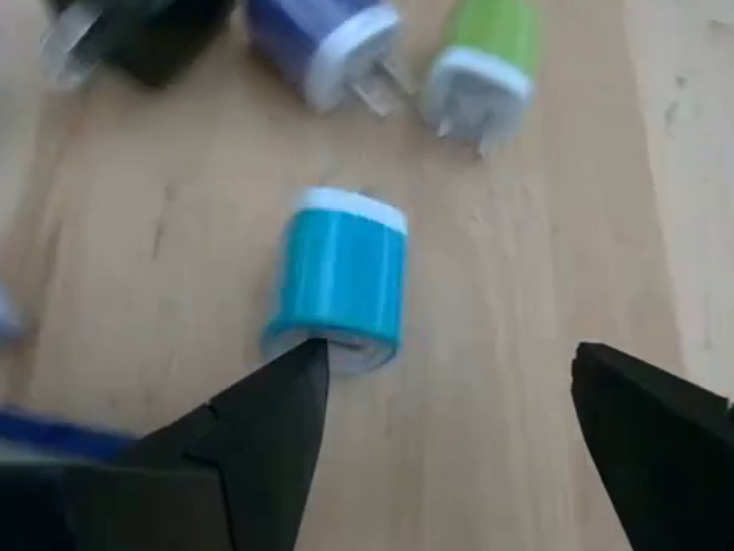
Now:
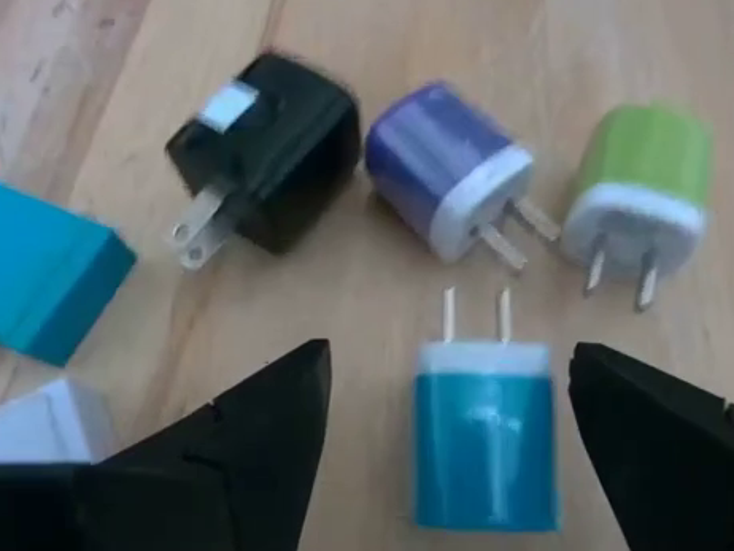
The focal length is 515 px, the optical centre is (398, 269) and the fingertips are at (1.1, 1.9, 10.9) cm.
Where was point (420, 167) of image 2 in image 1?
[298, 13]
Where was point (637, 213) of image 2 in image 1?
[481, 77]
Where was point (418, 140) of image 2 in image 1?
out of view
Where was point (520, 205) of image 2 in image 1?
[385, 60]
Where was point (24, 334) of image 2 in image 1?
out of view
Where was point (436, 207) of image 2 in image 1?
[312, 53]
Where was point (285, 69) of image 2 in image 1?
out of view
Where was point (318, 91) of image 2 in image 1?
out of view
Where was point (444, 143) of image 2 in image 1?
out of view
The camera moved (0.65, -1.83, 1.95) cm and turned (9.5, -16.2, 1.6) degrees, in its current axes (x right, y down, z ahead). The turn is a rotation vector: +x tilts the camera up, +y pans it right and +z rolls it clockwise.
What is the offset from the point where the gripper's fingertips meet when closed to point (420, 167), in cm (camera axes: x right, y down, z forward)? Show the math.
Match in image 1: (298, 13)
Lens distortion: small
Corrected for the turn = (298, 13) rotated by (-9.5, 16.2, -1.6) degrees = (441, 116)
Disparity in y = 116 − 167 = -51 px
Pixels from centre = 116 − 269 = -153 px
Depth = (focal length × move down − pixels from centre × move ahead) / disparity = (515 × (-1.83) − (-153) × 1.95) / (-51) = (-942.45 − (-298.35)) / (-51) = -644.1 / (-51) = 12.6 cm
Right of the camera = (x − centre x) × depth / focal length = (420 − 398) × 12.6 / 515 = 0.5 cm
Down from the camera = (y − centre y) × depth / focal length = (167 − 269) × 12.6 / 515 = -2.5 cm
Offset = (right, down, depth) − fingertips = (0.5, -2.5, 12.6) − (1.1, 1.9, 10.9) = (-0.6, -4.4, 1.7) cm
Is that point where the fingertips would close? no
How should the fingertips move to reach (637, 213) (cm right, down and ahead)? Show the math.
Match in image 1: (481, 77)
Lens distortion: small
Corrected for the turn = (481, 77) rotated by (-9.5, 16.2, -1.6) degrees = (629, 153)
Disparity in y = 153 − 213 = -60 px
Pixels from centre = 153 − 269 = -116 px
Depth = (focal length × move down − pixels from centre × move ahead) / disparity = (515 × (-1.83) − (-116) × 1.95) / (-60) = (-942.45 − (-226.2)) / (-60) = -716.25 / (-60) = 11.9 cm
Right of the camera = (x − centre x) × depth / focal length = (637 − 398) × 11.9 / 515 = 5.5 cm
Down from the camera = (y − centre y) × depth / focal length = (213 − 269) × 11.9 / 515 = -1.3 cm
Offset = (right, down, depth) − fingertips = (5.5, -1.3, 11.9) − (1.1, 1.9, 10.9) = (4.4, -3.2, 1.0) cm
Is that point where the fingertips would close? no
